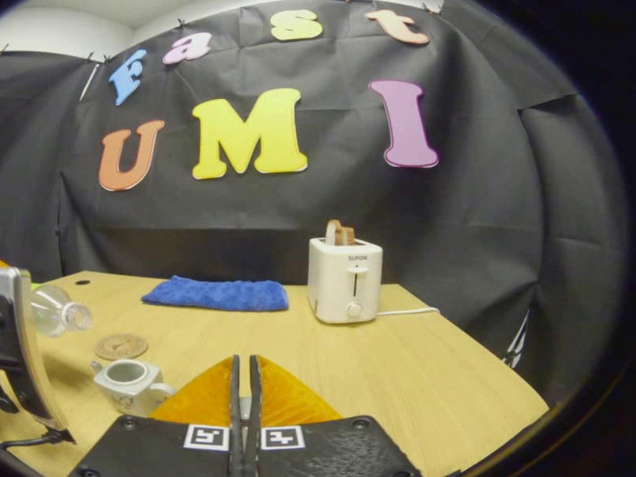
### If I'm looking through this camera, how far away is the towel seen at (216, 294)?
about 22.0 in

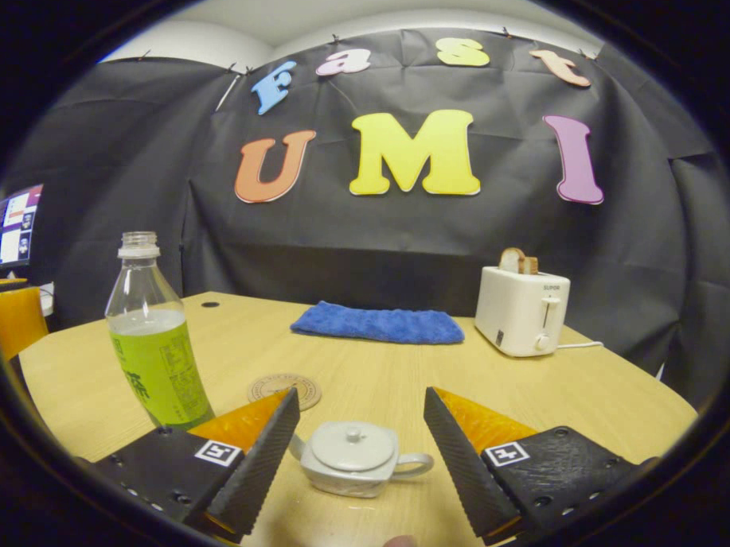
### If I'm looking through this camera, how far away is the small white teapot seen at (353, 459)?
about 4.3 in

